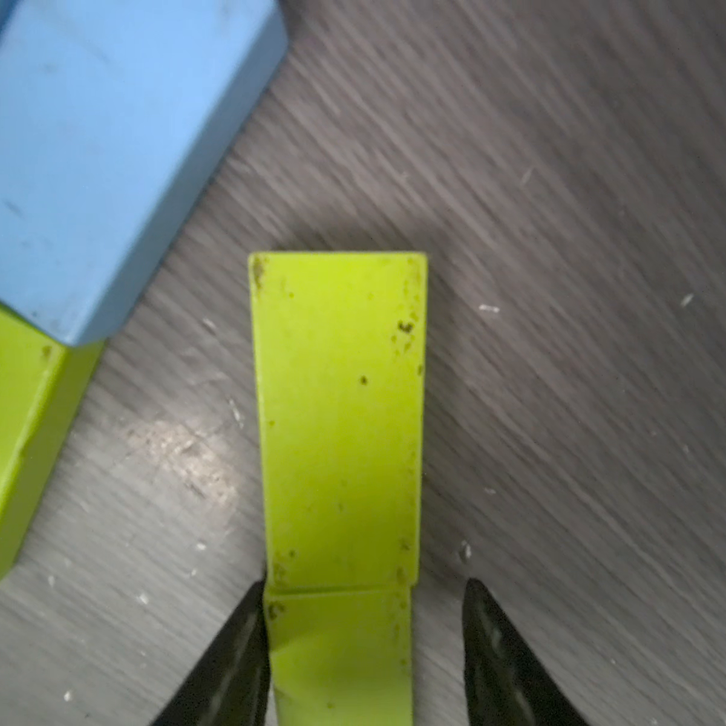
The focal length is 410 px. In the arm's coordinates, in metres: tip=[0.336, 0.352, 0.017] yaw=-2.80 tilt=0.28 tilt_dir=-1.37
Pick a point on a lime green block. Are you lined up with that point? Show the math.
Lime green block: at (341, 639)
Going straight down, the gripper lands at: (380, 597)
Gap right in the picture ≈ -0.008 m
Gap up in the picture ≈ 0.003 m
Picture right, in the arm's axes = (cos(yaw), sin(yaw)) = (cos(-2.80), sin(-2.80)) = (-0.942, -0.335)
Picture up, in the arm's axes = (-sin(yaw), cos(yaw)) = (0.335, -0.942)
Move = gap right * picture right + gap up * picture up = -0.008 * (-0.942, -0.335) + 0.003 * (0.335, -0.942) = (0.009, 0.000) m
New position = tip + move = (0.336, 0.352) + (0.009, 0.000) = (0.345, 0.352) m
Distance to move = sqrt(0.009^2 + 0.000^2) = 0.009 m
Lined up (within 0.02 m)? 0.009 < 0.02, so yes
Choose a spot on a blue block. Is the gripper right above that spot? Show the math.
Blue block: at (115, 97)
Going straight down, the gripper lands at: (380, 597)
Gap right in the picture ≈ -0.041 m
Gap up in the picture ≈ 0.093 m
Picture right, in the arm's axes = (cos(yaw), sin(yaw)) = (cos(-2.80), sin(-2.80)) = (-0.942, -0.335)
Picture up, in the arm's axes = (-sin(yaw), cos(yaw)) = (0.335, -0.942)
Move = gap right * picture right + gap up * picture up = -0.041 * (-0.942, -0.335) + 0.093 * (0.335, -0.942) = (0.070, -0.074) m
New position = tip + move = (0.336, 0.352) + (0.070, -0.074) = (0.406, 0.278) m
Distance to move = sqrt(0.070^2 + (-0.074)^2) = 0.102 m
Lined up (within 0.02 m)? 0.102 >= 0.02, so no
